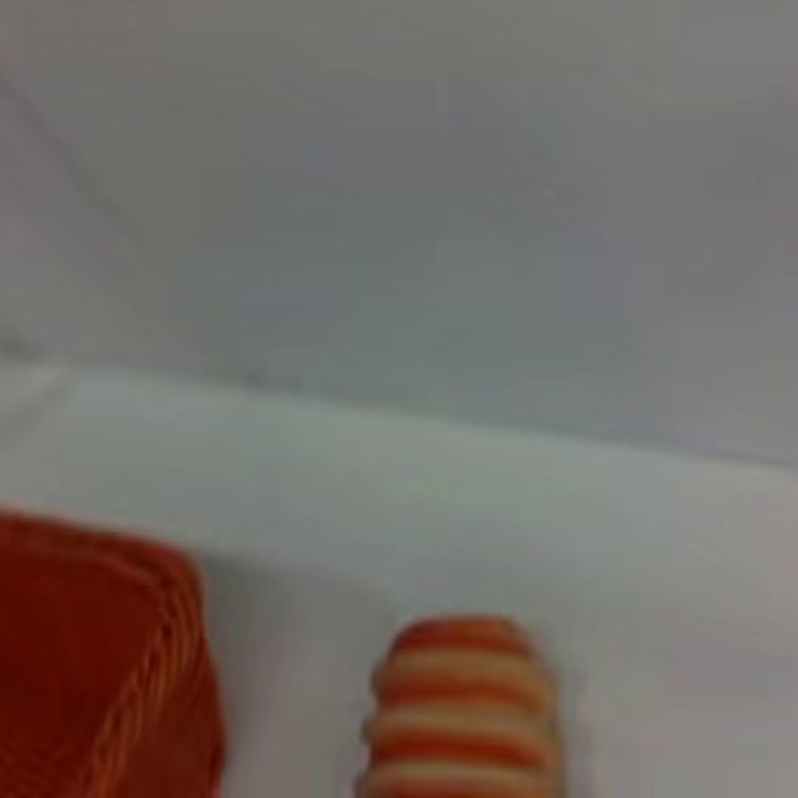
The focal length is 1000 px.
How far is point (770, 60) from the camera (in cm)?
28.4
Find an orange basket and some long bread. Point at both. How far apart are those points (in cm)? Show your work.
Orange basket: at (10, 650), depth: about 43.3 cm
Long bread: at (461, 707), depth: about 32.0 cm
Offset across the image: about 18.1 cm
Depth offset = 43.3 - 32.0 = 11.3 cm
Straight-line distance = sqrt(offset across the image^2 + depth offset^2) = sqrt(18.1^2 + 11.3^2) = 21.3 cm
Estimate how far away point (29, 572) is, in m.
0.389
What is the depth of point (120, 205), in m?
0.450
